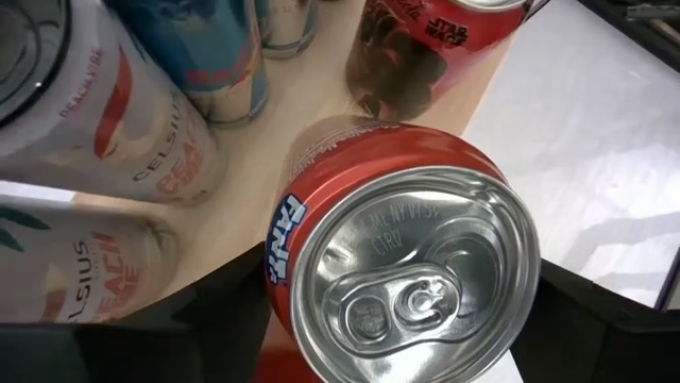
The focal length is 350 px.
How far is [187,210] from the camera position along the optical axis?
21.2 cm

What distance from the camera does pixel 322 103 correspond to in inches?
9.09

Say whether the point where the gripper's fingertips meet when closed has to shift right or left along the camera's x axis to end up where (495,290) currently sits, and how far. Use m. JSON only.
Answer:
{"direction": "right", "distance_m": 0.022}

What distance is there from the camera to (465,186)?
7.0 cm

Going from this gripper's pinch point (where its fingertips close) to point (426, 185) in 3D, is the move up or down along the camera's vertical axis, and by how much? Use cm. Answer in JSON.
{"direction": "up", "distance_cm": 2.1}

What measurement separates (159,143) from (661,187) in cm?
57.0

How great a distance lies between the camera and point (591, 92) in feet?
1.42

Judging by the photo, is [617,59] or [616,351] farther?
[617,59]

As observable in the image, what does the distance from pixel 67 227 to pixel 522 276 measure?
0.13 meters

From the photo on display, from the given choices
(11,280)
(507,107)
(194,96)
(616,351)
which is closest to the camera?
(616,351)

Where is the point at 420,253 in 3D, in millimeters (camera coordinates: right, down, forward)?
(16, 12, 71)

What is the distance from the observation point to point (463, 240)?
0.07m

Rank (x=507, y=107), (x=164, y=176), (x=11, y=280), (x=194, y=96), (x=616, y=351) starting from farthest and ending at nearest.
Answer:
(x=507, y=107)
(x=194, y=96)
(x=164, y=176)
(x=11, y=280)
(x=616, y=351)

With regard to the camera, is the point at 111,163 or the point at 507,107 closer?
the point at 111,163

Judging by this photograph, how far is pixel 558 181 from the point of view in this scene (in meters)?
0.42

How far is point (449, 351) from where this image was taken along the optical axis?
0.07 metres

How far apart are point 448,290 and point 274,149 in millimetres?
173

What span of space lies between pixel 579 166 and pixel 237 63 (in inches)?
17.26

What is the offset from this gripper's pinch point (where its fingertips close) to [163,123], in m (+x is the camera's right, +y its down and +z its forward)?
(-0.069, -0.042, 0.002)

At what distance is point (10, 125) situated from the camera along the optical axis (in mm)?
65

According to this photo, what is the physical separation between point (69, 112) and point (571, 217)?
482 mm

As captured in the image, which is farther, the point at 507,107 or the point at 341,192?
the point at 507,107

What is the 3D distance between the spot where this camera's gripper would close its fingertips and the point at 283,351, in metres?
0.13

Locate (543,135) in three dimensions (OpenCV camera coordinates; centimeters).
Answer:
(24.6, -7.3, 41.9)

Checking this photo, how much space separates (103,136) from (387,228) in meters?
0.07

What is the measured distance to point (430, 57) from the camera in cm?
14.4

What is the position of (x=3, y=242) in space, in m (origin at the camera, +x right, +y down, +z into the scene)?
(-0.083, 0.012, 0.084)
